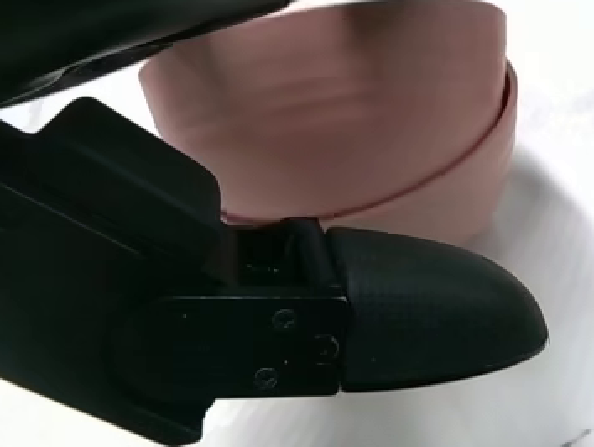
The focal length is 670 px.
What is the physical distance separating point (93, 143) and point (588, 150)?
0.232 m

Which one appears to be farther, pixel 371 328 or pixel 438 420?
pixel 438 420

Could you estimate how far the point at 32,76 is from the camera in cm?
6.9

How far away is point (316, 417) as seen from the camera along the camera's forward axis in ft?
0.699

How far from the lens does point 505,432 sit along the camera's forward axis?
0.616ft

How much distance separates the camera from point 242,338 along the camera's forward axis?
0.097 m

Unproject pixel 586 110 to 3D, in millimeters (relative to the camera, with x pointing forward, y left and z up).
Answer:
(290, -131, 51)

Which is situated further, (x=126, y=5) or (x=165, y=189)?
(x=165, y=189)

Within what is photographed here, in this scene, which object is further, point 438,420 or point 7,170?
point 438,420

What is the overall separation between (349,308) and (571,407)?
118 mm

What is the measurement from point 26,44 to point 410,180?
5.12 inches

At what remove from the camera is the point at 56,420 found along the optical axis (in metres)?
0.246

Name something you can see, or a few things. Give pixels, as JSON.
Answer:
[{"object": "stacked pink bowls", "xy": [353, 128]}]

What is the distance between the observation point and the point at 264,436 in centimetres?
21.4

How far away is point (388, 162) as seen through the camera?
0.179 metres

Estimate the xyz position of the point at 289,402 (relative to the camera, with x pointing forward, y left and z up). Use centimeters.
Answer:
(22.1, 0.2, -5.7)

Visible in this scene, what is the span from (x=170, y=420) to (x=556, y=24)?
0.340 meters

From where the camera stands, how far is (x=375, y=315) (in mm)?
100
